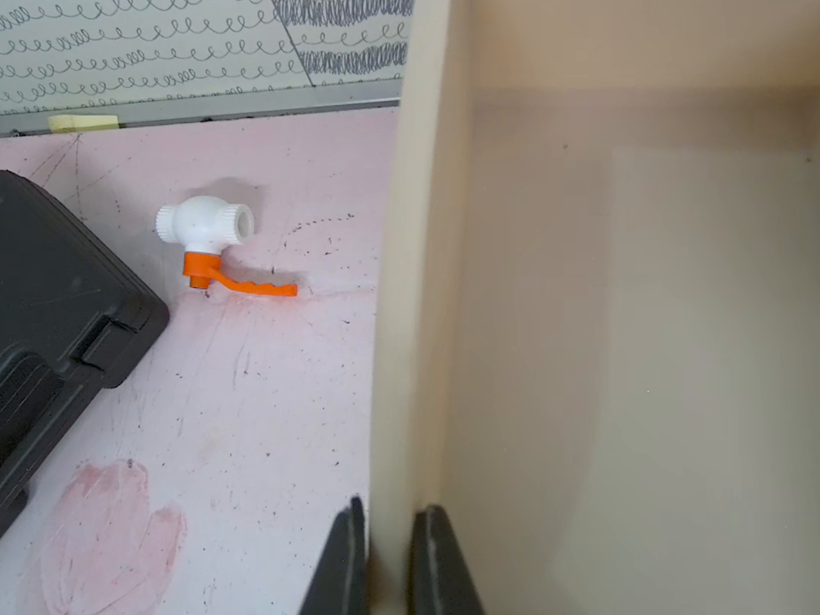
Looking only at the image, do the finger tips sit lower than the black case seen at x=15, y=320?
yes
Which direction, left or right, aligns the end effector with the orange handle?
left
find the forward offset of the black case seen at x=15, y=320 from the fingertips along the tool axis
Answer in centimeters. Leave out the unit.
23.2
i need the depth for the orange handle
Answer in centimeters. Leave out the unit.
38.3
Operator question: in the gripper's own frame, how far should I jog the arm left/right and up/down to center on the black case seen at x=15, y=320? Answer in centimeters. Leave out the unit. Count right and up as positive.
[-26.2, -10.7]
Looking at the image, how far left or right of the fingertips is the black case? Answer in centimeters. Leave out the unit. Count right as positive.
-26.2
